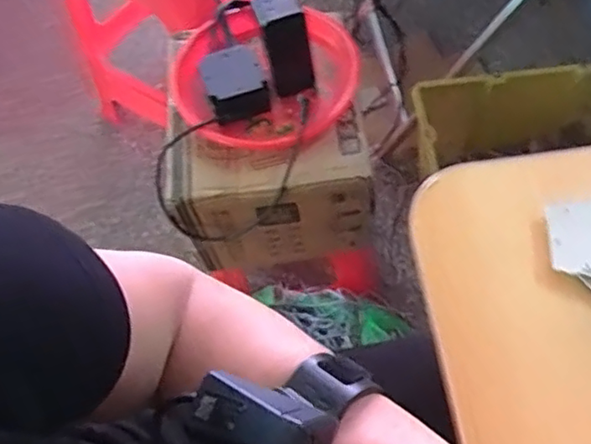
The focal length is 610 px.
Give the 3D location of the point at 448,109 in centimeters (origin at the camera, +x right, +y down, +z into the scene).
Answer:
(28.0, -20.6, 109.9)

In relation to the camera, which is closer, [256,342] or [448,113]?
[256,342]

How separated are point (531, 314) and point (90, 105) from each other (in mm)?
1239

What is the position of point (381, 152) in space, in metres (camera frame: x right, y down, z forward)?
(0.172, -0.139, 1.202)

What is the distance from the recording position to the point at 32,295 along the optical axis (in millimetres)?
263

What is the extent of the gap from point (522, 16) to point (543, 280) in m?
1.373

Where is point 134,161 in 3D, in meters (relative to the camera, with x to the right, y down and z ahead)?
(-0.355, -0.135, 1.388)

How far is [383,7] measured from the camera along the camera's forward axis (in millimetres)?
1424

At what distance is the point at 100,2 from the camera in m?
1.271

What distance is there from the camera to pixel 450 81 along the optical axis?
3.587 feet

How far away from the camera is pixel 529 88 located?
1.079 meters

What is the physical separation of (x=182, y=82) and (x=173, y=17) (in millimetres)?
577

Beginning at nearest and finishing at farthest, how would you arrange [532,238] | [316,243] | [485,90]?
[532,238] → [316,243] → [485,90]

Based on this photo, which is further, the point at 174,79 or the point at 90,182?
the point at 90,182

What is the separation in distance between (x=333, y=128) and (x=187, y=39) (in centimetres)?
26.1

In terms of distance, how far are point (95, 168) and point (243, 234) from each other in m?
0.763

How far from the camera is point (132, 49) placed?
146.5 cm

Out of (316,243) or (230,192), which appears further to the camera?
(316,243)

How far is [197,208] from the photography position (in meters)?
0.761

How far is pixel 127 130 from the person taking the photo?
4.661 feet

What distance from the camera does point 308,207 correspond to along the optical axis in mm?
782

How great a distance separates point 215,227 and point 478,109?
0.575 metres

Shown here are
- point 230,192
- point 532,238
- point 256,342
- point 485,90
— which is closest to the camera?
point 256,342
